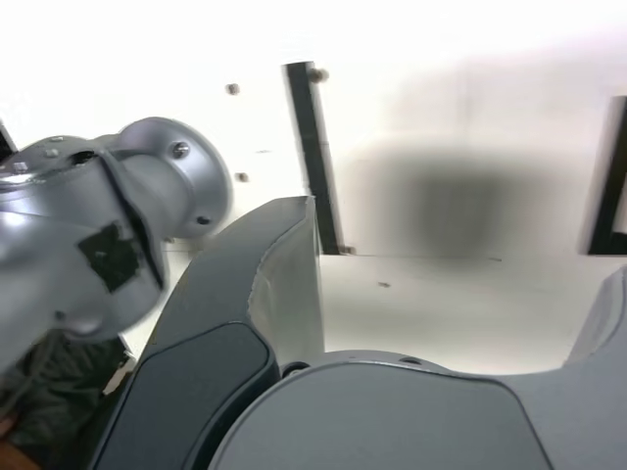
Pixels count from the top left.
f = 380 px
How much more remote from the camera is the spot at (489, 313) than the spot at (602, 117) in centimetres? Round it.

9

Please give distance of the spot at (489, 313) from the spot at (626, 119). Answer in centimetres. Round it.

16

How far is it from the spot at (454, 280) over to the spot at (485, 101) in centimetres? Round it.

14

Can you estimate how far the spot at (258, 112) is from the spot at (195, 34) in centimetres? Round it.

6

